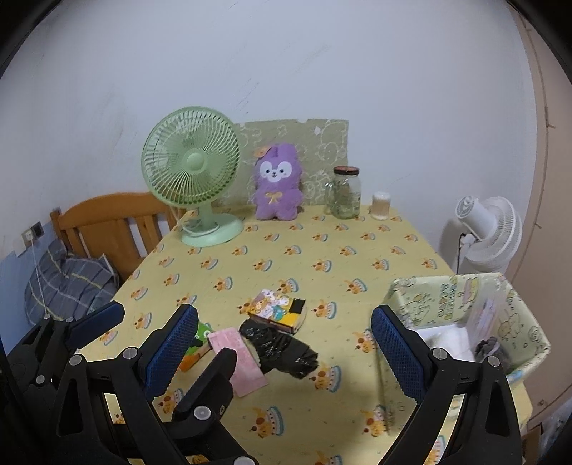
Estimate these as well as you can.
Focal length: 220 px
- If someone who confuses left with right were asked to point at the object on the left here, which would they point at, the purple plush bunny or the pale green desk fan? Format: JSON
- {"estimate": "the purple plush bunny"}
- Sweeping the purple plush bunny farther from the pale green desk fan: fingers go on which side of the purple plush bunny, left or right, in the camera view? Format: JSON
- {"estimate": "left"}
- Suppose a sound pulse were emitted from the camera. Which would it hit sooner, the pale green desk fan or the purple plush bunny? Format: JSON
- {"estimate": "the pale green desk fan"}
